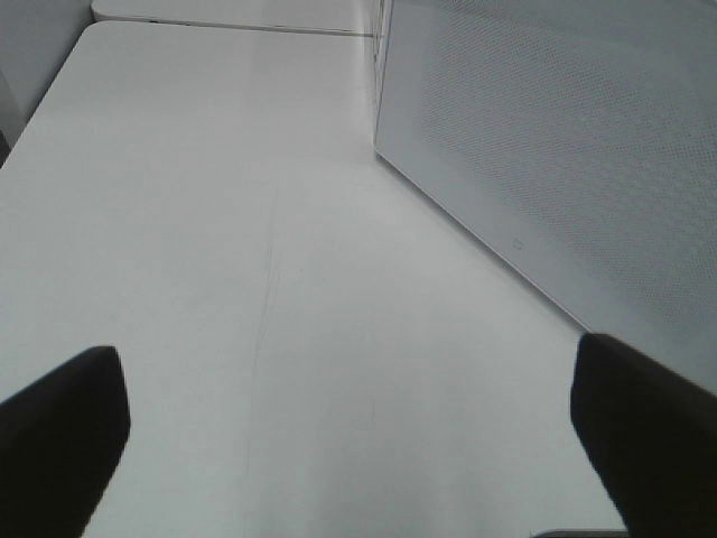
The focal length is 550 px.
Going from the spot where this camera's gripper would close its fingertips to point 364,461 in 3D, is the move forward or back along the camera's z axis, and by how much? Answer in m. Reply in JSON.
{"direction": "forward", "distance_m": 0.239}

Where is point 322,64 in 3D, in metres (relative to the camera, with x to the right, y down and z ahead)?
(-0.041, -0.217, 0.667)

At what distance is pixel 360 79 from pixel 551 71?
1.080ft

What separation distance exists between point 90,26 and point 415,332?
22.48 inches

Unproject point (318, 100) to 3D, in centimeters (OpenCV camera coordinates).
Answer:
(-4.2, -16.1, 61.9)

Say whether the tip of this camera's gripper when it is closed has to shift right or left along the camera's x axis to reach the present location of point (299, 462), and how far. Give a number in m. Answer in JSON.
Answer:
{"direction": "left", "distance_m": 0.036}

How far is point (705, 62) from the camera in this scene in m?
0.281

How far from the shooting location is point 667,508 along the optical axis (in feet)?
0.300

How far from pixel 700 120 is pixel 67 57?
0.651 meters

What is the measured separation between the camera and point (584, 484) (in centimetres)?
35.9

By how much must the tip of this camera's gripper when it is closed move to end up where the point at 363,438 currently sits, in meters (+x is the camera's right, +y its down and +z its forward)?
(0.005, 0.098, 0.249)

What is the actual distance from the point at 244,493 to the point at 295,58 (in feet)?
1.644

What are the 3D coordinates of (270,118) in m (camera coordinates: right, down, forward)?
(-0.092, -0.136, 0.594)

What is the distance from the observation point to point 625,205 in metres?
0.352

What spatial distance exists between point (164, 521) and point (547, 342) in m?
0.292

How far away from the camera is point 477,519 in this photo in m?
0.341

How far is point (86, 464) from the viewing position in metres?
0.104

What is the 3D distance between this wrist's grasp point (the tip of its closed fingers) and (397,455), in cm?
26.7

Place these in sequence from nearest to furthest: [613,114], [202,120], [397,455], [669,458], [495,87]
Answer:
[669,458]
[613,114]
[397,455]
[495,87]
[202,120]

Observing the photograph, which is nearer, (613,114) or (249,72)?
(613,114)

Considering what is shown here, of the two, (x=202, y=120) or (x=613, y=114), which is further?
(x=202, y=120)

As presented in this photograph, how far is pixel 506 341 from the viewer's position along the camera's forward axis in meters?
0.427

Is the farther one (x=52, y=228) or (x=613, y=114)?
(x=52, y=228)

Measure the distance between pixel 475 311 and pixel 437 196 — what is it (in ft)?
0.389

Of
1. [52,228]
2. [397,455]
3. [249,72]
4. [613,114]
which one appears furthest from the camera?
[249,72]

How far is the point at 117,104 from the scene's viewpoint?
59.2 centimetres

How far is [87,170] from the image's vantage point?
524 millimetres
